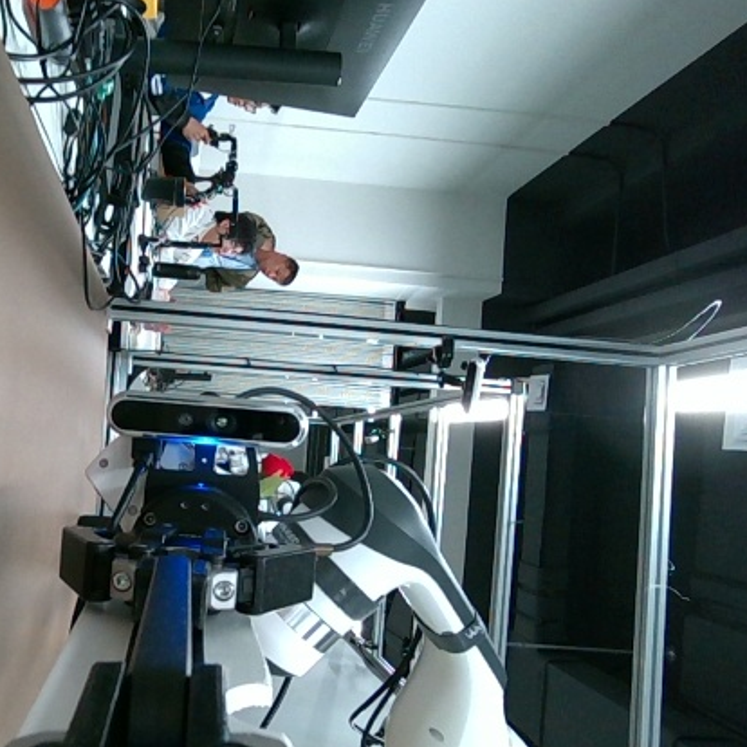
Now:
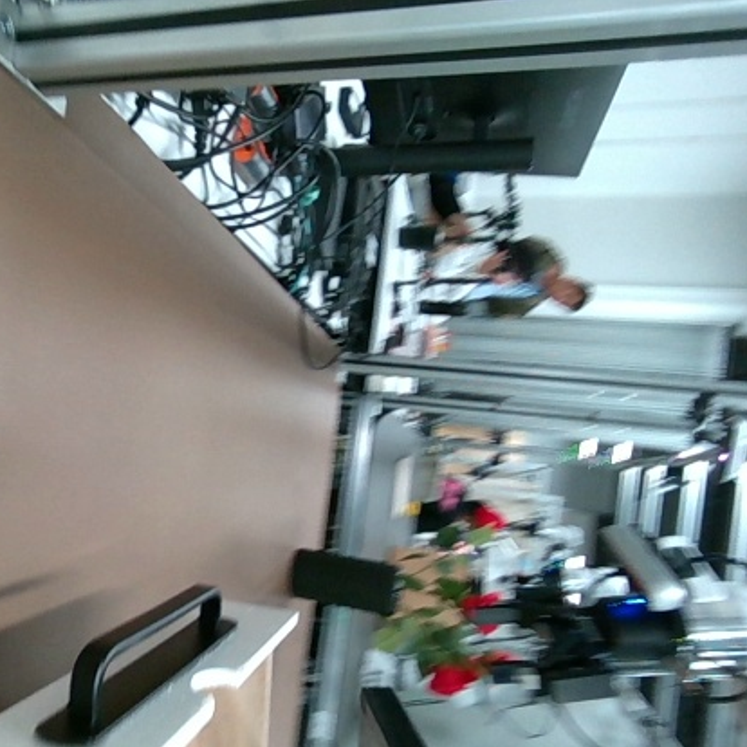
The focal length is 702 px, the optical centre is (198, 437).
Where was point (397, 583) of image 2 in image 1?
hidden
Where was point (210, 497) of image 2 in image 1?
[11, 447]
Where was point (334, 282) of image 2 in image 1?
[109, 212]
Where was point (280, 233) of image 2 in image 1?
[66, 132]
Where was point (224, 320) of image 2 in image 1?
[23, 218]
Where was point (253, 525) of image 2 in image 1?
[47, 486]
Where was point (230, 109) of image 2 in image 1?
out of view
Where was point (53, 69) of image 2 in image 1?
out of view
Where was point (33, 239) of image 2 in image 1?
out of view
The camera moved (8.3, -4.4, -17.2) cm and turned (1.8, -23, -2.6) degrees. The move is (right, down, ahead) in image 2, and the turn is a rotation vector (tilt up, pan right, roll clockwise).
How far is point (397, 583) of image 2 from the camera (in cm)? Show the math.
In image 1: hidden, so can't triangulate
Estimated depth ≈ 122.9 cm
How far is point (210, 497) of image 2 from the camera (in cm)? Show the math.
In image 1: (11, 447)
Lens distortion: small
With the camera's turn undone = (11, 447) rotated by (-1.8, 23, 2.6) degrees = (297, 467)
Disparity in x = 297 - 210 = 87 px
Pixels from centre = 297 - 198 = 99 px
Depth = (focal length × move right - pixels from centre × move ahead) / disparity = (702 × 8.3 - 99 × (-17.2)) / 87 = (5826.6 - (-1702.8)) / 87 = 7529.4 / 87 = 86.5 cm
